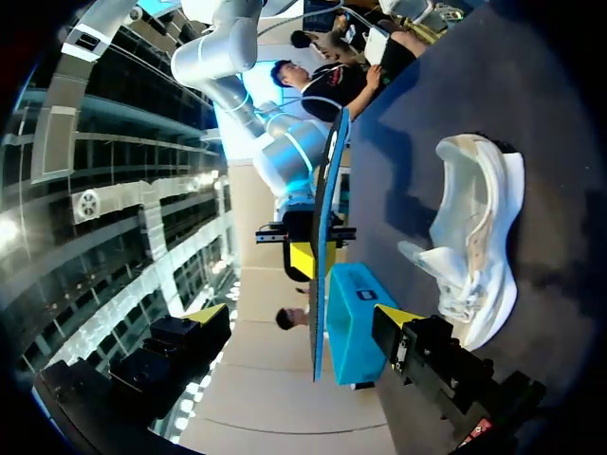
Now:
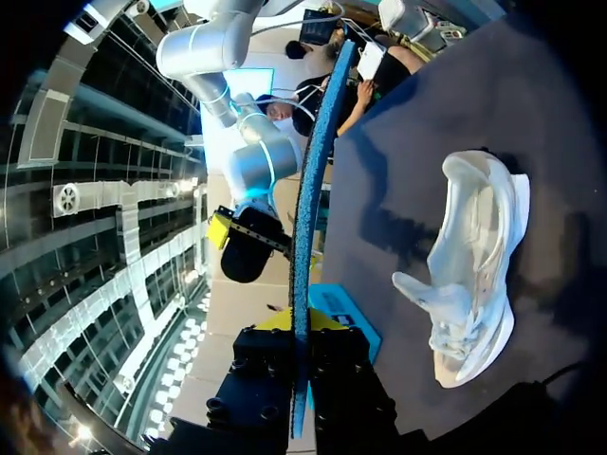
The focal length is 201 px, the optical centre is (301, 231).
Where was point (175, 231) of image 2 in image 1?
[200, 224]
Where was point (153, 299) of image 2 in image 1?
[181, 291]
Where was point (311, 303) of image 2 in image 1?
[337, 281]
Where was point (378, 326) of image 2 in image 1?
[401, 301]
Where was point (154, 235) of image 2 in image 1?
[178, 230]
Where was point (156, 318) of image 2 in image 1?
[185, 309]
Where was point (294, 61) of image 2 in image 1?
[301, 50]
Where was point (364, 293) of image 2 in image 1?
[386, 269]
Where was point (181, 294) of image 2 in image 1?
[209, 285]
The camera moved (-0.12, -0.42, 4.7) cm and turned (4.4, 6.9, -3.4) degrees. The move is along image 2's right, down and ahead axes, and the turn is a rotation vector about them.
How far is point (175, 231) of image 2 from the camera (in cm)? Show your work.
Same point in image 1: (200, 224)
Lens distortion: too large to triangulate
Depth ≈ 573.9 cm
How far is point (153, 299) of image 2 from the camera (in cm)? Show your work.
Same point in image 1: (181, 291)
Lens distortion: too large to triangulate
Depth ≈ 446.9 cm
